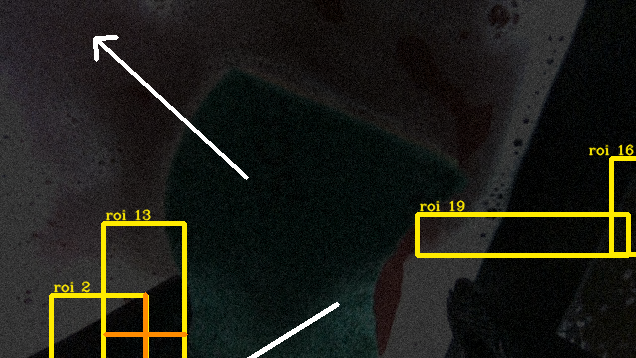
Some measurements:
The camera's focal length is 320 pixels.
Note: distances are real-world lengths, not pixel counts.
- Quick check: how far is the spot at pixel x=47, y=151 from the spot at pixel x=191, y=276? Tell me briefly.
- It comes to 52 mm.
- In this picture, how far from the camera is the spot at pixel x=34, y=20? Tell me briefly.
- The depth is 78 mm.
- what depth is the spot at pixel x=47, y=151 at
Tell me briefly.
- The camera is 86 mm from the spot at pixel x=47, y=151.
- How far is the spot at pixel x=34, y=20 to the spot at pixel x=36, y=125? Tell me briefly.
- The distance is about 26 mm.
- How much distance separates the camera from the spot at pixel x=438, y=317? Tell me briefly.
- It's 120 mm away.
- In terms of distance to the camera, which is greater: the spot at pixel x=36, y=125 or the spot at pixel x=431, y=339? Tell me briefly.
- The spot at pixel x=431, y=339 lies farther out.
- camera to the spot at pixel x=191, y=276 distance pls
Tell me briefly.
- Estimated at 95 mm.
